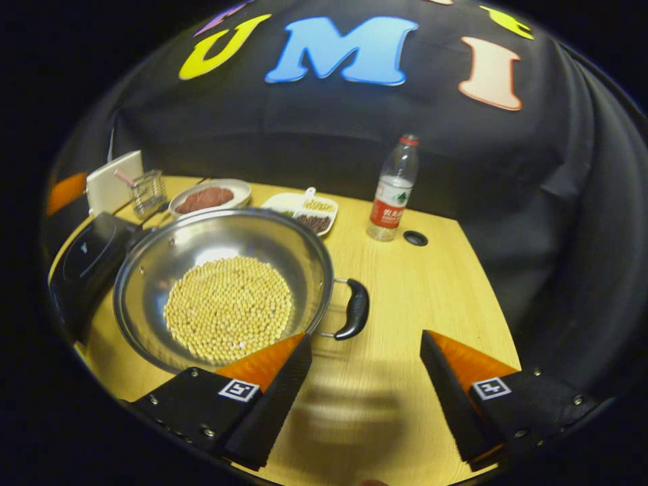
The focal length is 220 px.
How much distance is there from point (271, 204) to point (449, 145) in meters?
0.430

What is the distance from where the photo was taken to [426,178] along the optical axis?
45.5cm

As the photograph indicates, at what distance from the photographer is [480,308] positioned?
25.7cm

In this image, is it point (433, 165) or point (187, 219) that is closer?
point (187, 219)

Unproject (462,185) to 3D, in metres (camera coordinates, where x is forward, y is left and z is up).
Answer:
(0.431, -0.327, 0.164)

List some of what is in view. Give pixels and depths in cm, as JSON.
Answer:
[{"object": "tabletop", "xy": [416, 283], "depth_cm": 30.6}]

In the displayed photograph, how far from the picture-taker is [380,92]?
0.363 meters

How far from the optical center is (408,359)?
197 mm

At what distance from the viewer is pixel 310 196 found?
503 millimetres

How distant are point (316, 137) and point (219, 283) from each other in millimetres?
417

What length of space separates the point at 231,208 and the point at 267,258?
4.00 inches

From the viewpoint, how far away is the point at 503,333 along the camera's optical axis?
209 mm

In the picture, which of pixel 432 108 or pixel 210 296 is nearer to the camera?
pixel 210 296

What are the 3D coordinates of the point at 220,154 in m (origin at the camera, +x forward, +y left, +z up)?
(0.552, 0.324, 0.294)

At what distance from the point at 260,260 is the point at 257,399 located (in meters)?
0.243

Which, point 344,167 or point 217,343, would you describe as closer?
point 217,343

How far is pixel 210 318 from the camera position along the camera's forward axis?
21.8 cm

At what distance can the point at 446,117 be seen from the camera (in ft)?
1.144
